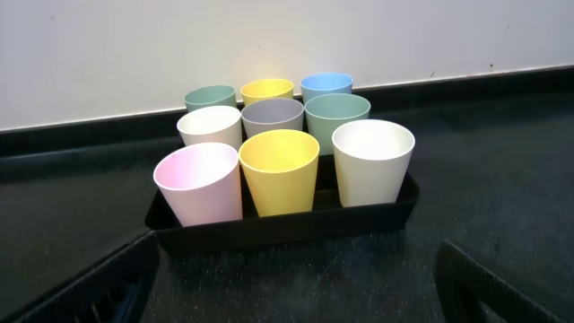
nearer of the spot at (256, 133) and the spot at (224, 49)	spot at (256, 133)
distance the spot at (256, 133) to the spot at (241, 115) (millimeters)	28
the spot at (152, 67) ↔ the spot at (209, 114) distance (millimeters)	172
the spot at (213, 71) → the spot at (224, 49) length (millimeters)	38
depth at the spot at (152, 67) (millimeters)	441
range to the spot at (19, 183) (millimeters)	412
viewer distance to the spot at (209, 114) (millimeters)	344
